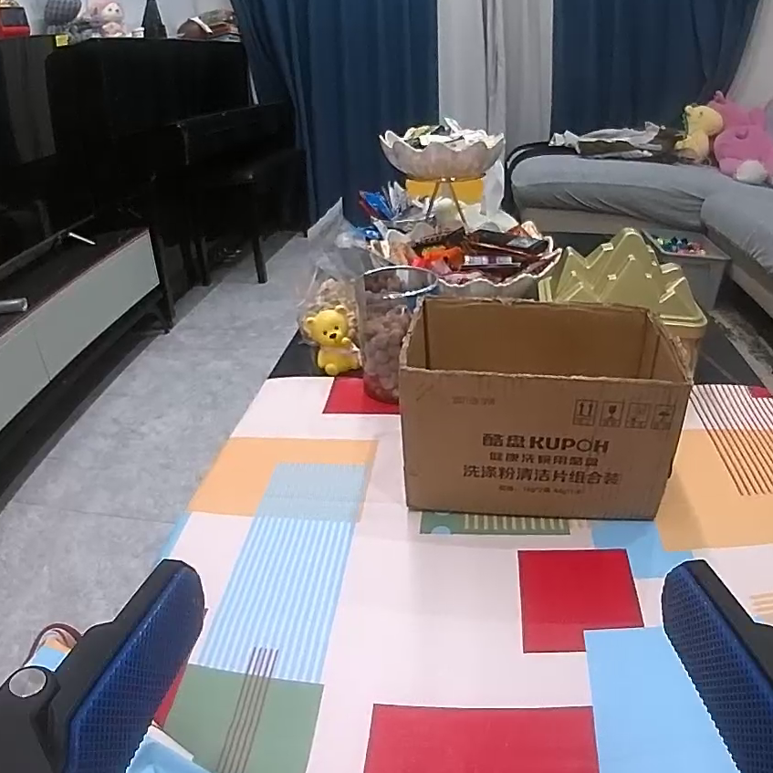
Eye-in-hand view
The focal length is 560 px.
Input: To get the gold mountain-shaped tin seen at (622, 272) onto the open cardboard box seen at (540, 413), is the required image direction down or up?
Output: Down.
Input: Is the open cardboard box seen at (540, 413) more than 4 inches wide from edge to edge?
Output: Yep.
Input: Which way, right or left, should the open cardboard box seen at (540, 413) be shifted to be centred horizontally in the image?
Output: Left.
